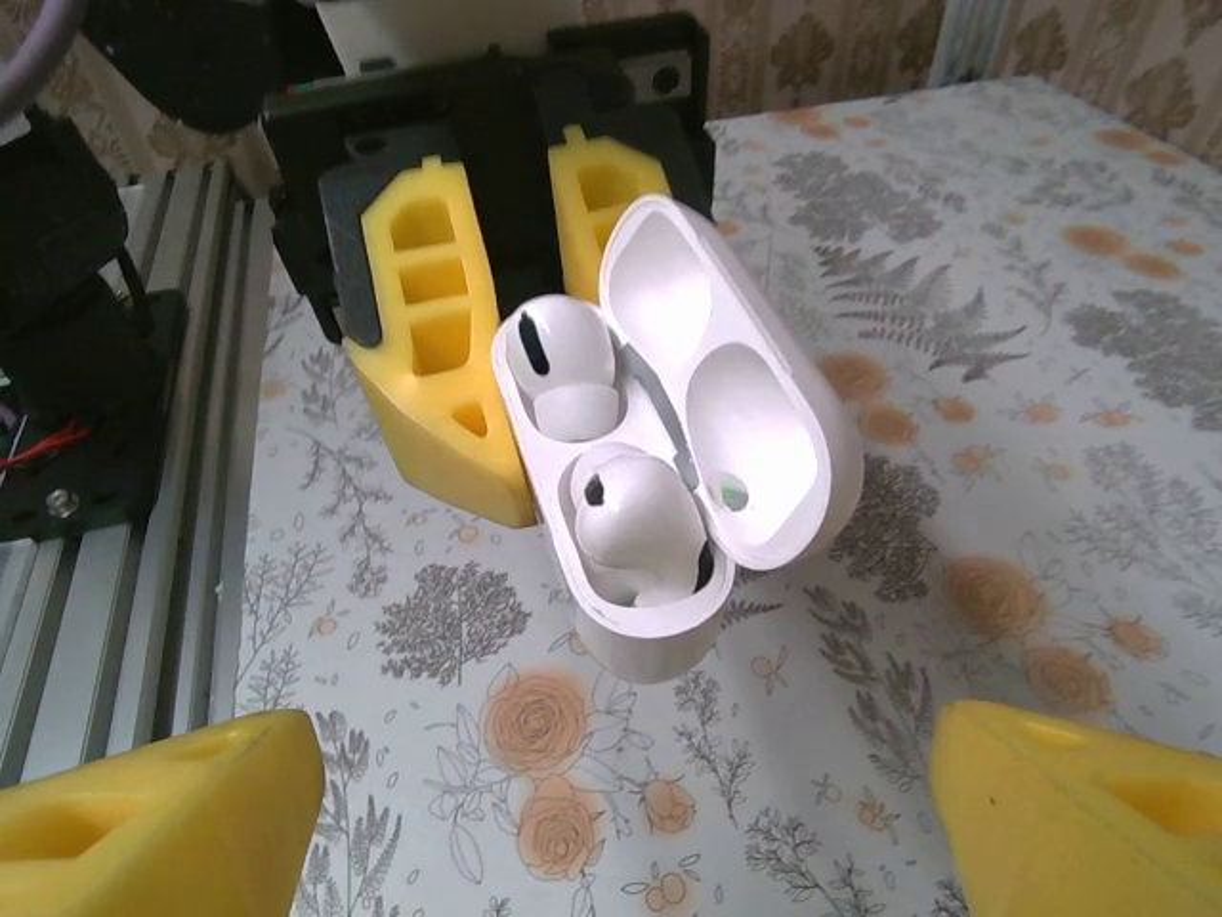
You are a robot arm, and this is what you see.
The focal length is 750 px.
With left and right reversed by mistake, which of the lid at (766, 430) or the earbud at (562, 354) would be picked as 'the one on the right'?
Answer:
the earbud
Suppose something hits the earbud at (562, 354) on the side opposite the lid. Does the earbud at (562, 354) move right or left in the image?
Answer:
right
